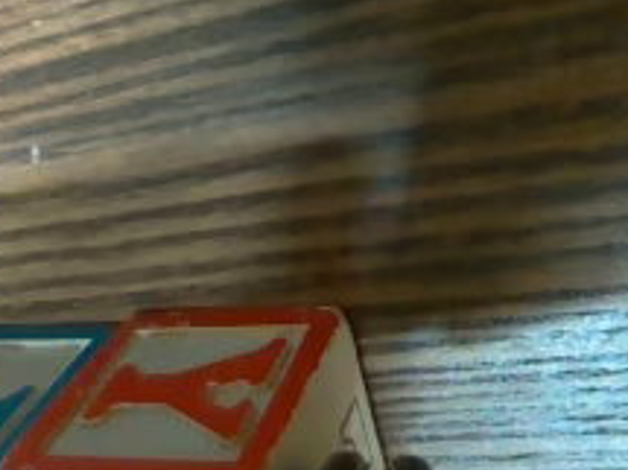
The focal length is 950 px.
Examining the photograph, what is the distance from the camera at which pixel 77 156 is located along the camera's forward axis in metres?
0.114

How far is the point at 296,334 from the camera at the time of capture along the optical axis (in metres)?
0.109

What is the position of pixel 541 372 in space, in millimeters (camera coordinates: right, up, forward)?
(26, -15, 108)

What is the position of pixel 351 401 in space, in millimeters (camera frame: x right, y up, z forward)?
(5, -19, 112)

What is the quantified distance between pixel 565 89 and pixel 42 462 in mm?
64

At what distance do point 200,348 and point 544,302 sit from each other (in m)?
0.039

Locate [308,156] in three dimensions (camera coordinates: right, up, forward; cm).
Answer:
(0.0, 0.9, 10.4)

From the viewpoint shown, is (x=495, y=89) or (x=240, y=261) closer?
(x=495, y=89)

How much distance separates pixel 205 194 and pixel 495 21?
1.56 inches

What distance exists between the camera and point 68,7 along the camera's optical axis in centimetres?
10.4

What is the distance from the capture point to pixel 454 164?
99mm

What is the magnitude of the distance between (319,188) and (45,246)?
0.039 metres

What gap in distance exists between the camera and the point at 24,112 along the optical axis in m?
0.113

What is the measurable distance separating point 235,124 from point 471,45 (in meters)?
0.028

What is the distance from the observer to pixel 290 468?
9.6 cm

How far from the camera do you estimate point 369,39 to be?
9.5cm

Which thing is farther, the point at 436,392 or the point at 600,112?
the point at 436,392

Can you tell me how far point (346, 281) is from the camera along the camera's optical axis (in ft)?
0.361

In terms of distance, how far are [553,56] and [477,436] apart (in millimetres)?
48

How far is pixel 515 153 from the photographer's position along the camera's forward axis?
0.314 ft

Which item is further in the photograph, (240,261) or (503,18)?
(240,261)
